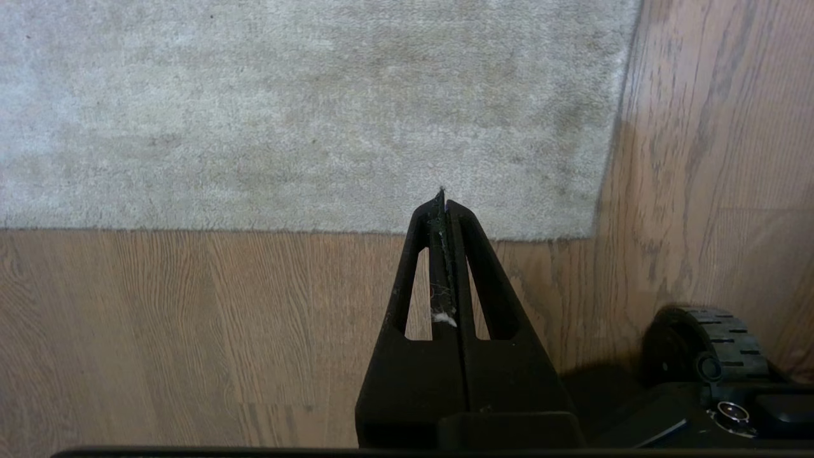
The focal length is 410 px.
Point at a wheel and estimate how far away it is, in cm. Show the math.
Location: (696, 338)
Endpoints: (642, 344), (757, 342)
Size in the image = sqrt((757 - 642)**2 + (344 - 342)**2) = 115 px
True size ~ 13.3 cm
Depth = focal length * true size / size in the image = 410 * 13.3 / 115 = 47.4 cm
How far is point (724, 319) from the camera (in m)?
0.462
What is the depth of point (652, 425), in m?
0.346
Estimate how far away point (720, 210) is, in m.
0.497
